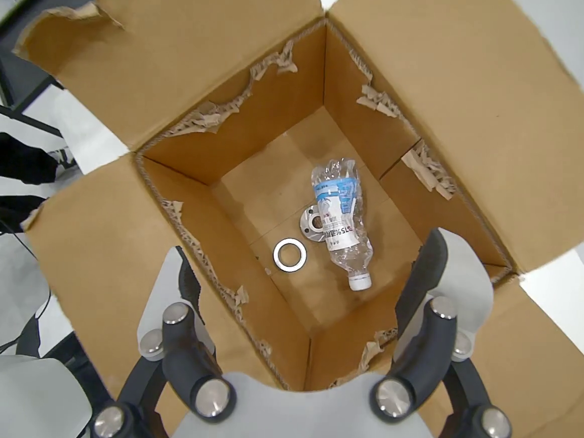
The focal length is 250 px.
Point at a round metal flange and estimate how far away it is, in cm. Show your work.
Pixel: (311, 223)
Endpoints: (307, 207), (314, 241)
Apparent span = sqrt((314 - 307)**2 + (241 - 207)**2) = 35 px
Actual span ~ 5.3 cm
Distance from the camera = focal length * actual span / apparent span = 250 * 5.3 / 35 = 37.9 cm
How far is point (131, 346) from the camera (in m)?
0.204
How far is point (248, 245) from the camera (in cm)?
38.1
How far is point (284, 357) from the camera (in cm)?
26.0
